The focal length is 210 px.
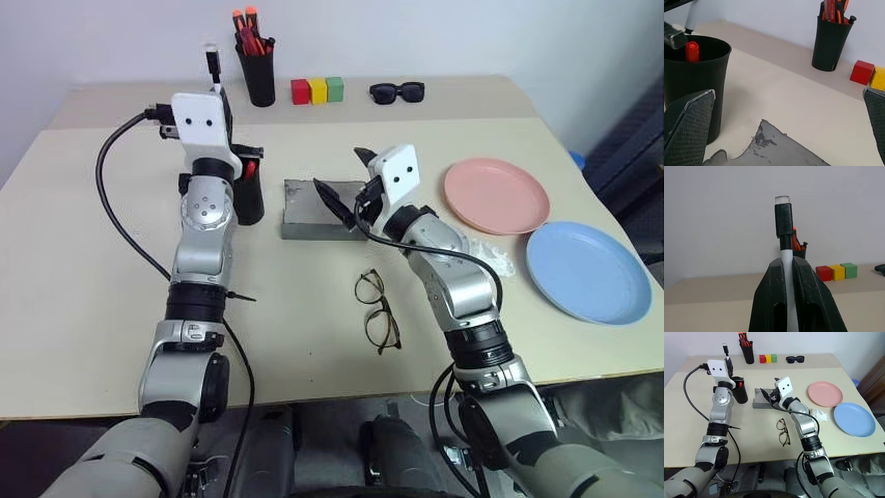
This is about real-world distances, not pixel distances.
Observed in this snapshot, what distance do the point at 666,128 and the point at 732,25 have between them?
2.320 feet

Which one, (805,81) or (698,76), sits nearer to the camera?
(698,76)

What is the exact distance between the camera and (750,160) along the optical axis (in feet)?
0.774

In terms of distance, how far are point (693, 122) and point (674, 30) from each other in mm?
98

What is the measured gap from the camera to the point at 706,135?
9.0 centimetres

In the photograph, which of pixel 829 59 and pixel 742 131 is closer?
pixel 742 131

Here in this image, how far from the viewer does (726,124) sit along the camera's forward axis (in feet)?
0.941

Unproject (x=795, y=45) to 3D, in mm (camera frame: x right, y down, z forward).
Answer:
(61, -112, 640)

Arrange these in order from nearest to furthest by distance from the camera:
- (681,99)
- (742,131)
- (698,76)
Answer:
1. (681,99)
2. (698,76)
3. (742,131)

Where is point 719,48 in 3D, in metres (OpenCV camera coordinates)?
(-0.062, -0.039, 0.235)

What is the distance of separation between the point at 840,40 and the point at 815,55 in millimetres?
63

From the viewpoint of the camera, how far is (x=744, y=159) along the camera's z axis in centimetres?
23.7

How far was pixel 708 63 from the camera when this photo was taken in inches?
7.33

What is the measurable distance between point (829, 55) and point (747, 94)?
0.229 m

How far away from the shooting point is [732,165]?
228mm

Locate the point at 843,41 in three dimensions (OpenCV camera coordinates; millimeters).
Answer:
(154, -94, 485)

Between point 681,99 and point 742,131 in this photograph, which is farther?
point 742,131

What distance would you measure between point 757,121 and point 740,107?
0.142 ft

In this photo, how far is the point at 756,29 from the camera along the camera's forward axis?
685 mm

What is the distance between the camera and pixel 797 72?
0.479m

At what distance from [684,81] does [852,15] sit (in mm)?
413

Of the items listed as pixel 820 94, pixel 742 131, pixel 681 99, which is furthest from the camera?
pixel 820 94

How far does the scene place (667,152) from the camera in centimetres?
5.7
